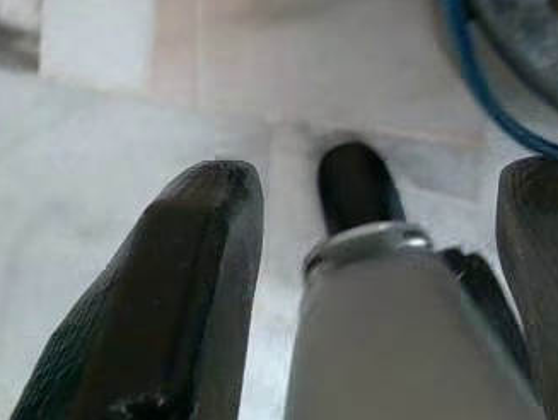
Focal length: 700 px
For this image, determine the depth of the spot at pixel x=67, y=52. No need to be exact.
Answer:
65 cm
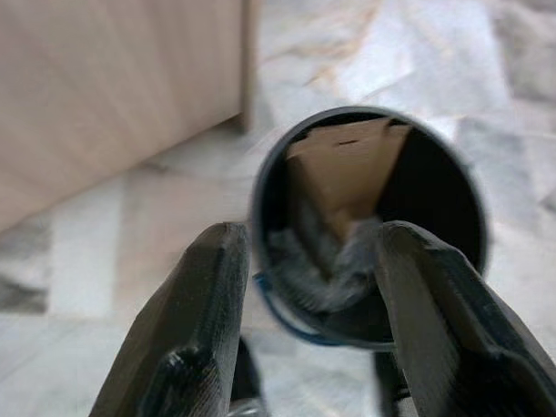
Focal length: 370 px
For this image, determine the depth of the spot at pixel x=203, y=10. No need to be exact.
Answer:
39 cm
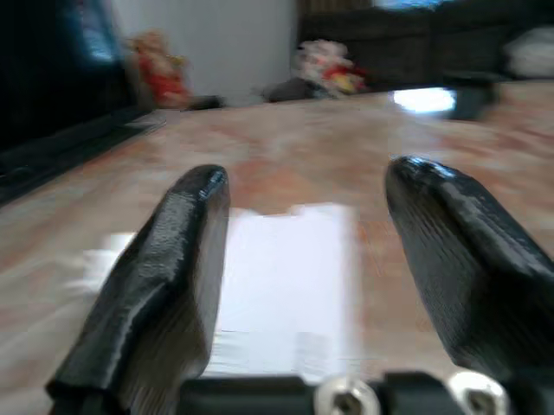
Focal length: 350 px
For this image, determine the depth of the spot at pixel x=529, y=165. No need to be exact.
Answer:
40 cm
